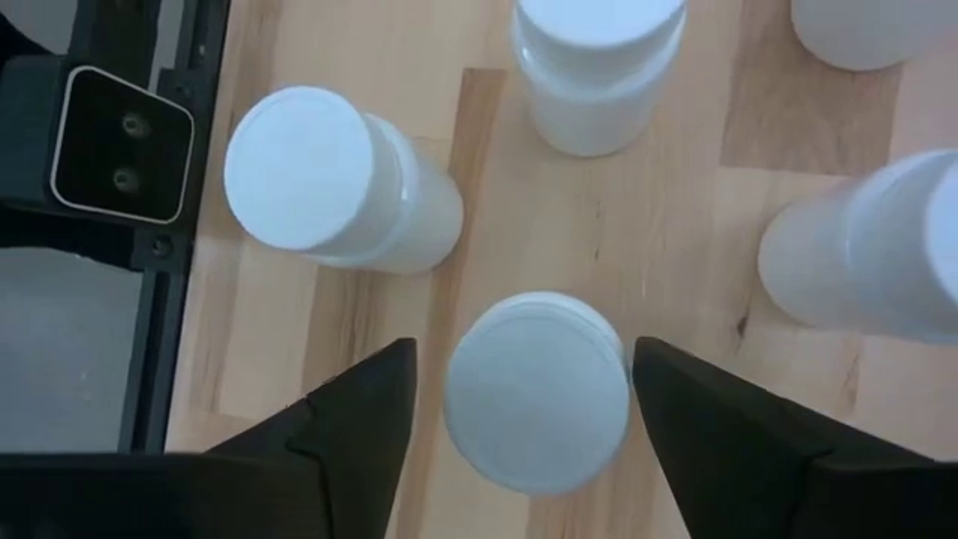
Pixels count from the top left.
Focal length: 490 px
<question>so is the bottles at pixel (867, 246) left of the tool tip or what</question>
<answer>no</answer>
